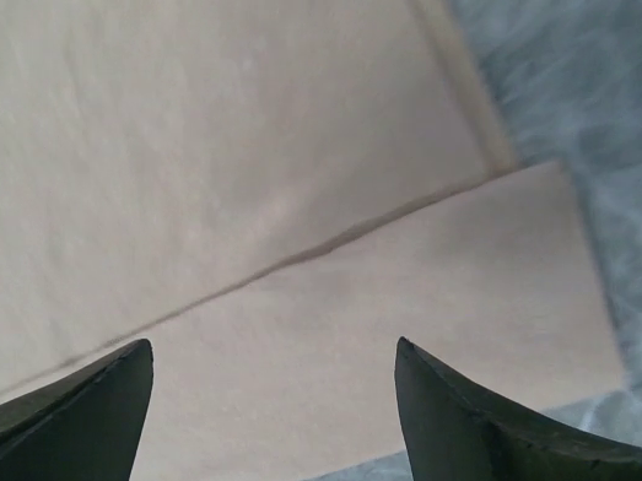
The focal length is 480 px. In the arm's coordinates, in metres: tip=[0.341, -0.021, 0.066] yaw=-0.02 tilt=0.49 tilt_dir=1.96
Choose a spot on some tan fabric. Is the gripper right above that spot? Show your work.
Tan fabric: pixel (102, 160)
Going straight down, the gripper lands at: (303, 283)
Gap right in the picture: about -0.081 m
Gap up in the picture: about 0.047 m
Picture right, in the arm's axes = (cos(yaw), sin(yaw)) = (cos(-0.02), sin(-0.02)) = (1.000, -0.020)
Picture up, in the arm's axes = (-sin(yaw), cos(yaw)) = (0.020, 1.000)
Move = gap right * picture right + gap up * picture up = -0.081 * (1.000, -0.020) + 0.047 * (0.020, 1.000) = (-0.080, 0.049) m
Target = tip + move = (0.341, -0.021) + (-0.080, 0.049) = (0.261, 0.028) m
Distance to move = sqrt((-0.080)^2 + 0.049^2) = 0.094 m
Lined up (within 0.02 m)? 0.094 >= 0.02, so no
